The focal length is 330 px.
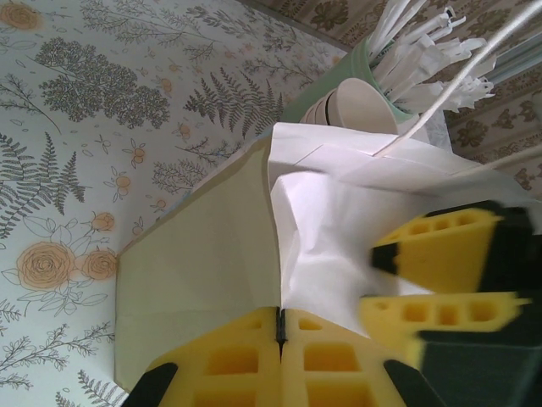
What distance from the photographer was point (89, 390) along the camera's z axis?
0.887 ft

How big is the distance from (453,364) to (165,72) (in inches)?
15.48

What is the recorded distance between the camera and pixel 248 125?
17.17 inches

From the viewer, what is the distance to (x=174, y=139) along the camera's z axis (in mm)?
371

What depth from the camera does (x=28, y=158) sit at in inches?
11.34

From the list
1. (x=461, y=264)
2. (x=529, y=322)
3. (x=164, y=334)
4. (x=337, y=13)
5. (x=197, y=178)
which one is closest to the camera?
(x=529, y=322)

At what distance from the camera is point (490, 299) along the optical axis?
122 mm

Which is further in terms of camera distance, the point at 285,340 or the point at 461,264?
the point at 461,264

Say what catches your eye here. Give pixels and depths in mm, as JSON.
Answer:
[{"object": "cream paper cup", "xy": [356, 106], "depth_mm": 333}]

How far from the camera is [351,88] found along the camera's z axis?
12.67 inches

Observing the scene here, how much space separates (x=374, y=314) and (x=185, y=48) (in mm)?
392

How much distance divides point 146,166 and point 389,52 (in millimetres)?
268

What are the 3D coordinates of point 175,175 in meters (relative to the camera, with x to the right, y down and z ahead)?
(-0.108, -0.032, 0.362)

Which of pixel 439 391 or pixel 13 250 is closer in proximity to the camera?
pixel 439 391

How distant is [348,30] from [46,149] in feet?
1.780

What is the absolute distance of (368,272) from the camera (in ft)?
0.604

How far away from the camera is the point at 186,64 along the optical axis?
40.7 centimetres

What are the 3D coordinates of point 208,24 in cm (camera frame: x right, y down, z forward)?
(-8.8, -24.3, 44.3)
